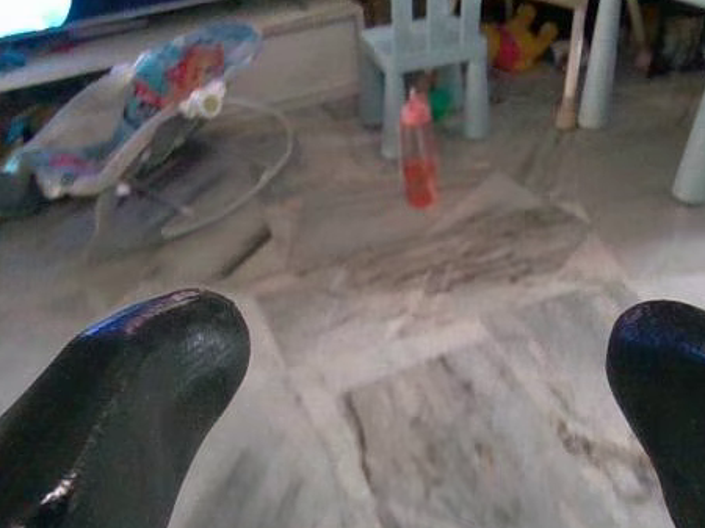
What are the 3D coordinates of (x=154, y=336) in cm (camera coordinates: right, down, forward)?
(-2.4, 0.9, 7.9)

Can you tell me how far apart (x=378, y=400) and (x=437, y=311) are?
248 mm

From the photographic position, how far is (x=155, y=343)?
78 millimetres

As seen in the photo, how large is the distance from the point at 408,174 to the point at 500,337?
0.52 meters

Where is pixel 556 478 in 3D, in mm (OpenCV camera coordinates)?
(301, 317, 918)

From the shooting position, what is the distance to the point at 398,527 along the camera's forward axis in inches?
35.13

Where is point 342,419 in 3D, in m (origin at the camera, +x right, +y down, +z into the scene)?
(-0.017, 0.259, 1.058)

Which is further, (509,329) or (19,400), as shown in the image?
(509,329)

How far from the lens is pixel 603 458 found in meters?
0.94

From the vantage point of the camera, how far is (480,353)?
1.14 meters

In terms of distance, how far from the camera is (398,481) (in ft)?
3.12

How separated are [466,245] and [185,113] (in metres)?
0.70

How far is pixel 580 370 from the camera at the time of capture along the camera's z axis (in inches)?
42.48

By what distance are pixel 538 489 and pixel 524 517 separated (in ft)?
0.17

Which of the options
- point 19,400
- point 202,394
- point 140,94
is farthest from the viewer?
point 140,94

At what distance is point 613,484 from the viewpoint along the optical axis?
0.90 metres

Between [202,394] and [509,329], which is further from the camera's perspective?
[509,329]

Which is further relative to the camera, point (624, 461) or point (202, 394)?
point (624, 461)

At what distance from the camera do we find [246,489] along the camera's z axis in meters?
0.97

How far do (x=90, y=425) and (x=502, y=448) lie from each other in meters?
0.98

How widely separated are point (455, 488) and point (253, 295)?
2.025ft

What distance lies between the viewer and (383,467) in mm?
974

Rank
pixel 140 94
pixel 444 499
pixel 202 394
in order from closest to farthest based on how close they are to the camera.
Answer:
pixel 202 394 → pixel 444 499 → pixel 140 94
